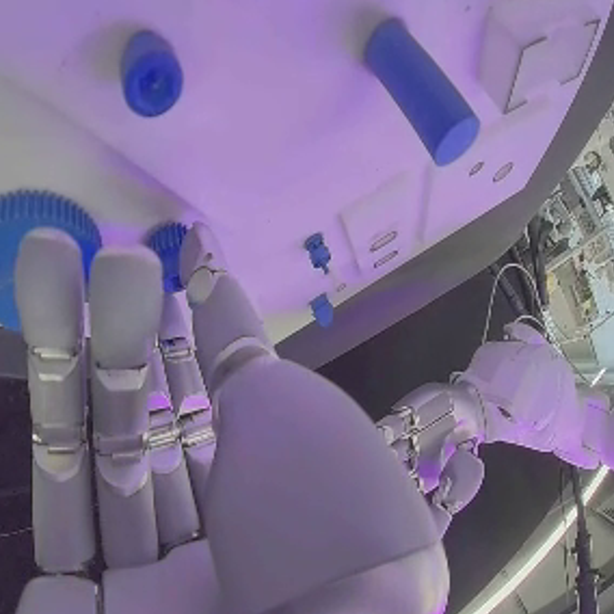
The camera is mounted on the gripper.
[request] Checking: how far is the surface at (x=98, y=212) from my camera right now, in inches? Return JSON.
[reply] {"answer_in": 3.9}
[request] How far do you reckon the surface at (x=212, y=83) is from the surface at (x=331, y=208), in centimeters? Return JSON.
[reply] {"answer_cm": 10.7}
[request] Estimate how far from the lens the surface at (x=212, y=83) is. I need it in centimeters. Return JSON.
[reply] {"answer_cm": 8.1}
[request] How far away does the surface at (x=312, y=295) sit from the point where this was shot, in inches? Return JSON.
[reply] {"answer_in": 11.6}
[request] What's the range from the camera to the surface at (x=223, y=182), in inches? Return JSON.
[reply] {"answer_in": 4.8}
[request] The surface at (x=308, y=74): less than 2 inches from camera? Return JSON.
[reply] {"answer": false}
